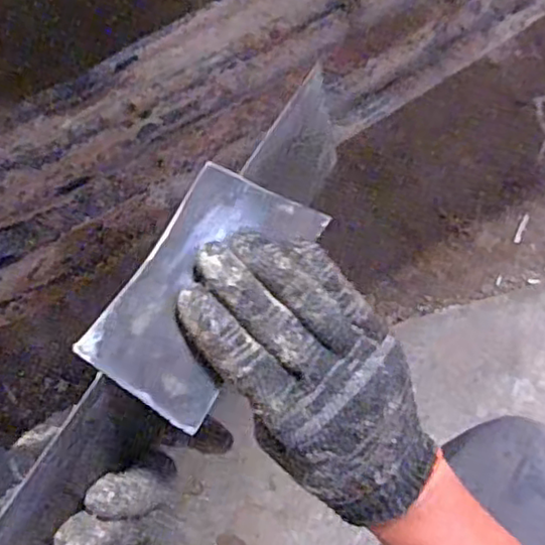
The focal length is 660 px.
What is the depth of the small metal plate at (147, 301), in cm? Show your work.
Opposite edges: (263, 187), (131, 394)
Physical size ≈ 12.2 cm
Size in the image = √((263 − 131)² + (394 − 187)²) = 246 px
Depth = focal length × physical size / size in the image = 660 × 12.2 / 246 = 32.7 cm
